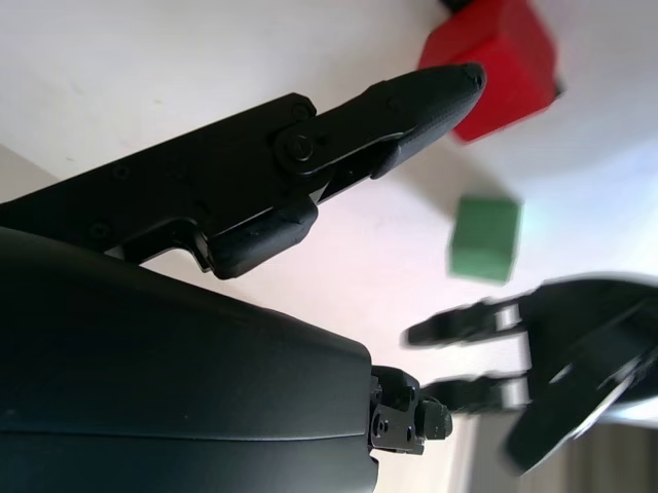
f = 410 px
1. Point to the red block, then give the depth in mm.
x=494, y=67, 173 mm
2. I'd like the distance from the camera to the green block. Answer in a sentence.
The distance from the camera to the green block is 293 mm.
